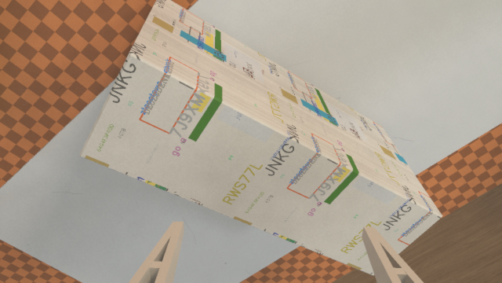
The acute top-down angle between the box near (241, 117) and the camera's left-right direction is 33°.
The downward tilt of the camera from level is 56°.
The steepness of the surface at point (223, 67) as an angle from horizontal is 90°.
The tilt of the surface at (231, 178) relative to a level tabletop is 0°.
